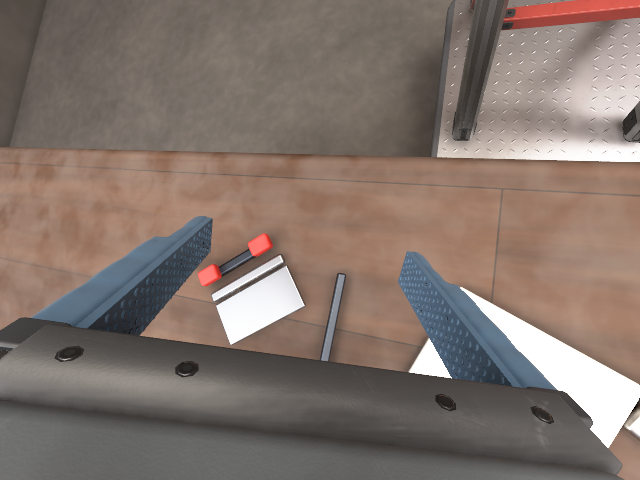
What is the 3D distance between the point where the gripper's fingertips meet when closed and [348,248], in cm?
8.9

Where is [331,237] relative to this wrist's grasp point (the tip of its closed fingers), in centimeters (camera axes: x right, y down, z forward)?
(1.8, -1.0, 8.9)

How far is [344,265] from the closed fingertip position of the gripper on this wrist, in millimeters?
88

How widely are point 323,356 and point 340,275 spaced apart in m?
0.073

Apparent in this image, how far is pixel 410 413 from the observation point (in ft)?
0.218

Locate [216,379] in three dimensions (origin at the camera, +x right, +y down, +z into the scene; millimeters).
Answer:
(-22, 29, 65)

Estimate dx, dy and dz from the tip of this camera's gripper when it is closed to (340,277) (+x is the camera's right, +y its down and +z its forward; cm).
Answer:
(2.6, 2.6, 7.2)

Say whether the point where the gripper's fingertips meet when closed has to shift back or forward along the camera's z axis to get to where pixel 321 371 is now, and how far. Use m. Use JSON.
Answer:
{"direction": "back", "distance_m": 0.135}

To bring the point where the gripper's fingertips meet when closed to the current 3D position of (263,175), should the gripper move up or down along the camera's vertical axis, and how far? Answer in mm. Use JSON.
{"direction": "up", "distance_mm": 76}

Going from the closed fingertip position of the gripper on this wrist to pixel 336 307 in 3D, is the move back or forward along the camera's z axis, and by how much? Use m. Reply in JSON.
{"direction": "forward", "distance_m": 0.070}

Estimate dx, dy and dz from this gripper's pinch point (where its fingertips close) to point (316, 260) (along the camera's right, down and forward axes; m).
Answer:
(0.004, 0.012, 0.091)

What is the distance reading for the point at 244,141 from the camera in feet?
4.303

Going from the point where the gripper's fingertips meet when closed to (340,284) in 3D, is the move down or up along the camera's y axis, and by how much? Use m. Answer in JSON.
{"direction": "down", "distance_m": 0.033}

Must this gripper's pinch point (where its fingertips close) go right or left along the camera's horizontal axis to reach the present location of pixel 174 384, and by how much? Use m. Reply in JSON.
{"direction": "left", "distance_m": 0.022}

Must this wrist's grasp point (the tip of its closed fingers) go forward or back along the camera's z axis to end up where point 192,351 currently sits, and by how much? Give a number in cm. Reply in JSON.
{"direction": "back", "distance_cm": 13.6}

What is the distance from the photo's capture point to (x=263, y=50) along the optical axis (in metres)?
1.347

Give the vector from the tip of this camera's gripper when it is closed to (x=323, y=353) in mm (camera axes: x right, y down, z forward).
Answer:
(10, 93, 67)

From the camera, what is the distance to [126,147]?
1.519 meters
